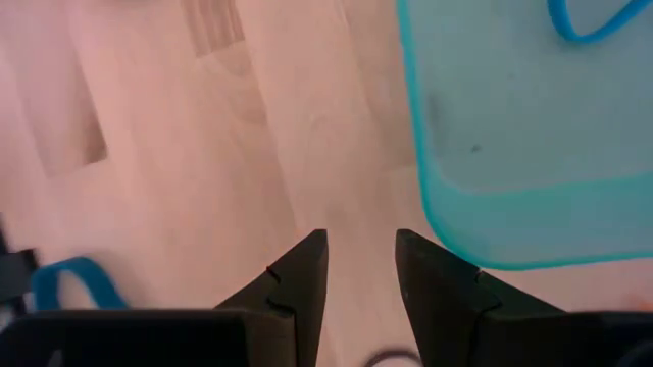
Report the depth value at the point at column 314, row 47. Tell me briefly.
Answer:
Along the camera's viewing axis, the point at column 314, row 47 is 5.7 in out.
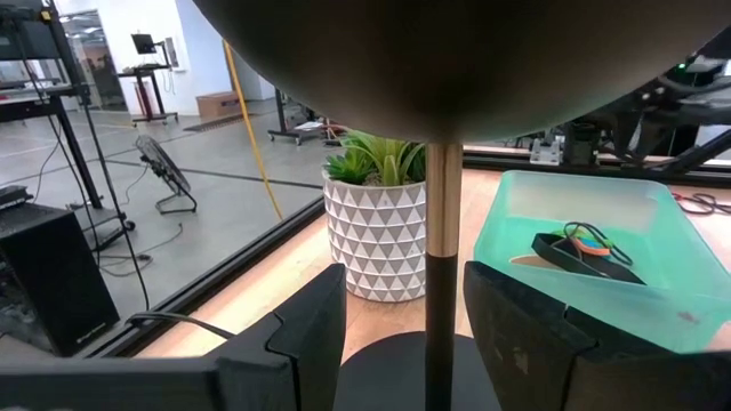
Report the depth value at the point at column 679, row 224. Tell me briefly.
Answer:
Along the camera's viewing axis, the point at column 679, row 224 is 15.3 in out.
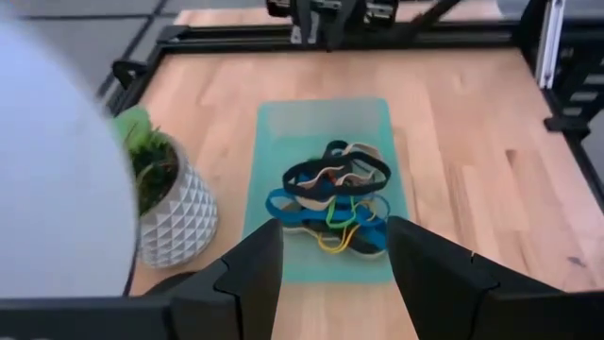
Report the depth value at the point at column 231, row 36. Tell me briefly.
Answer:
Along the camera's viewing axis, the point at column 231, row 36 is 25.8 in out.
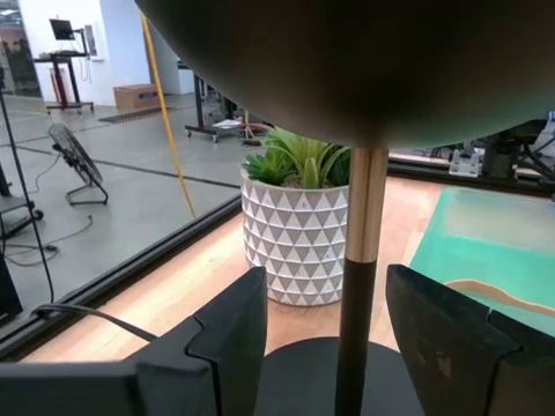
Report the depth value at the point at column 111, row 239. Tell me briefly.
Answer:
Along the camera's viewing axis, the point at column 111, row 239 is 86.0 in out.
